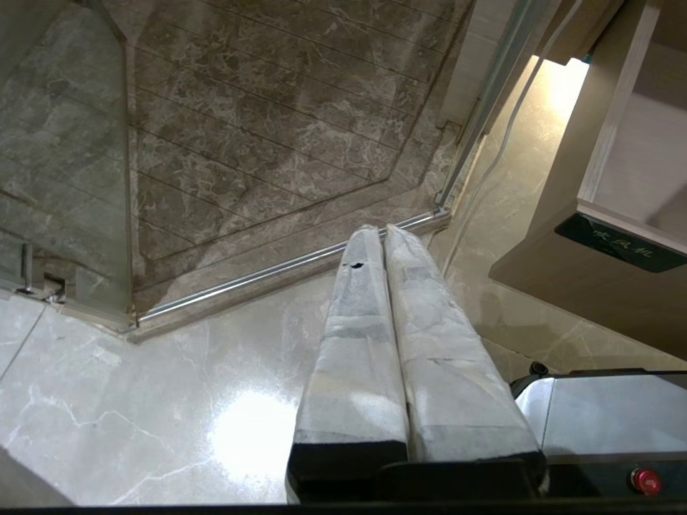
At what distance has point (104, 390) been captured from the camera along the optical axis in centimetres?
64.1

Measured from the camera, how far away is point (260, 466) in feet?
2.072

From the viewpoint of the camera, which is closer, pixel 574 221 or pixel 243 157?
pixel 574 221

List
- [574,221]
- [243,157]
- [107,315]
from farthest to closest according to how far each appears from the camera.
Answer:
1. [243,157]
2. [107,315]
3. [574,221]

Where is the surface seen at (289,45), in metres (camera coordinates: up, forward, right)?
(0.375, 0.826, -0.101)

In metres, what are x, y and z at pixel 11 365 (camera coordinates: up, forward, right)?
(-0.153, 0.640, -0.470)

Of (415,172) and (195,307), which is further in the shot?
(415,172)

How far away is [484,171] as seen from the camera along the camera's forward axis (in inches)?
31.93

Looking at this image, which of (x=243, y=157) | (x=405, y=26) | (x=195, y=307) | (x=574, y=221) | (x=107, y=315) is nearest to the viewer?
(x=574, y=221)

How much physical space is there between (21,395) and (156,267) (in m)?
0.248

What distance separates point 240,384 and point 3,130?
552 millimetres

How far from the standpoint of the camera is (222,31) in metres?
0.822

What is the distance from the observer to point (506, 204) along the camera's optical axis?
0.794 m

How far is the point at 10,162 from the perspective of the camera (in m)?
0.713

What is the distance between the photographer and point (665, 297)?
1.404 ft

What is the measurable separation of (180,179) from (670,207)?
66.7cm

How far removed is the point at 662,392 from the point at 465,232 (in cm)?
36.1

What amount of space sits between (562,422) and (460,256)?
1.088 ft

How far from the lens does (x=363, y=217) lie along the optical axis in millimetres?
736

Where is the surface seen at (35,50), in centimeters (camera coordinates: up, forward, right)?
(34.9, 77.1, -52.1)

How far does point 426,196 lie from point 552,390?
37.1 centimetres

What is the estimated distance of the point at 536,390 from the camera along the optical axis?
18.78 inches

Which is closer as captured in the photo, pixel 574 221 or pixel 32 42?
pixel 574 221
